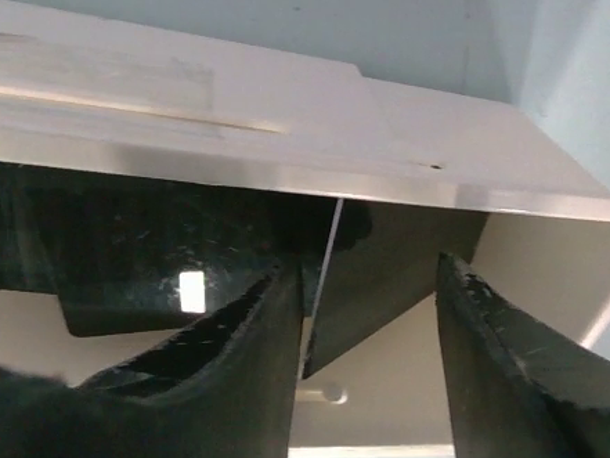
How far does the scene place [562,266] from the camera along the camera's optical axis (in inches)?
6.27

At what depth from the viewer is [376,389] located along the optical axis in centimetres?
18.2

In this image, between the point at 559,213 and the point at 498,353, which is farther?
the point at 559,213

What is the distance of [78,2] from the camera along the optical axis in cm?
14.5

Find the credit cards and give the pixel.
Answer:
[126,253]

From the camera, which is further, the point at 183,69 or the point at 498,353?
the point at 183,69

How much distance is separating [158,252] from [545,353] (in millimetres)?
93

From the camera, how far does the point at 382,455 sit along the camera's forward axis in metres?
0.173

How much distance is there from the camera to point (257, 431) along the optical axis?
0.292 ft

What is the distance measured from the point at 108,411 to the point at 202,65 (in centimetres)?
10.3

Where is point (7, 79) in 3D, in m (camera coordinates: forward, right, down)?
(0.109, -0.052, -0.026)

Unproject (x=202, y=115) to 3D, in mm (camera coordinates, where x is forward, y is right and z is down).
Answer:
(115, -19, -22)

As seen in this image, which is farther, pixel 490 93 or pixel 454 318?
pixel 490 93

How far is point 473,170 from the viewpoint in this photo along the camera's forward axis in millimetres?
122

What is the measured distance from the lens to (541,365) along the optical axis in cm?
7.9

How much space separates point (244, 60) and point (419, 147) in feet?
0.163

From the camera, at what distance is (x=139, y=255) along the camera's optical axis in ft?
0.475

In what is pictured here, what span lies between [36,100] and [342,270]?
2.91 inches
